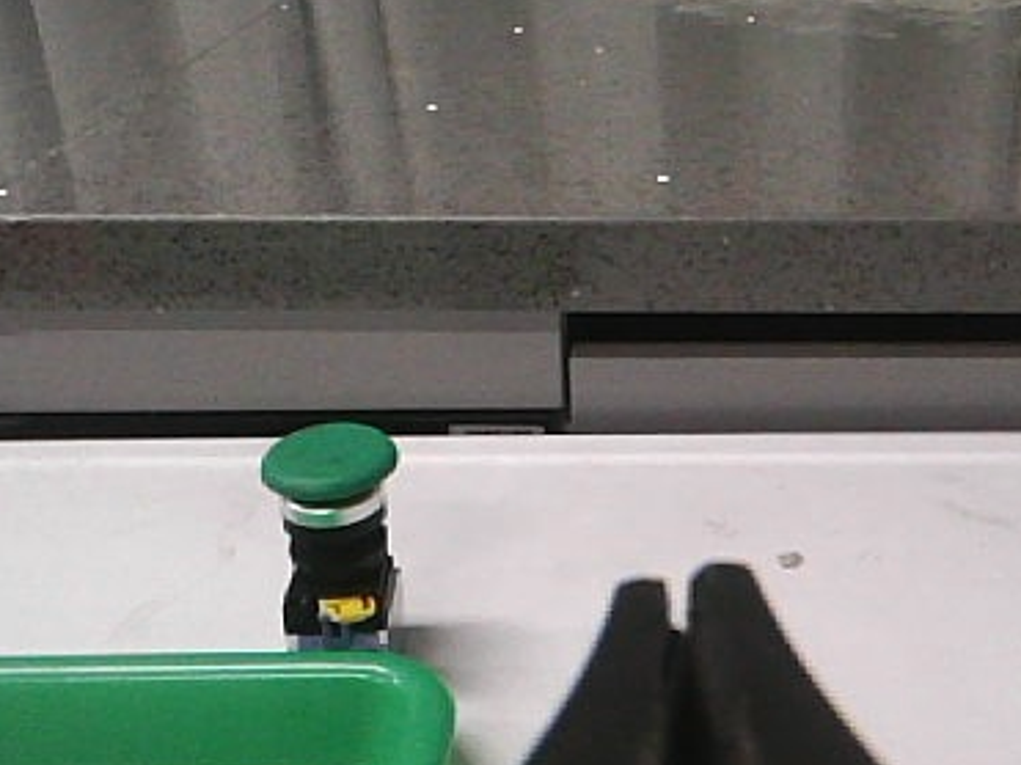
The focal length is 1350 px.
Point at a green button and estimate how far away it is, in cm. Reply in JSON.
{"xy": [334, 460], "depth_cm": 39.5}
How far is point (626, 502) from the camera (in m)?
0.519
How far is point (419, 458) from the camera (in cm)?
55.1
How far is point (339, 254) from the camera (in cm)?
52.8
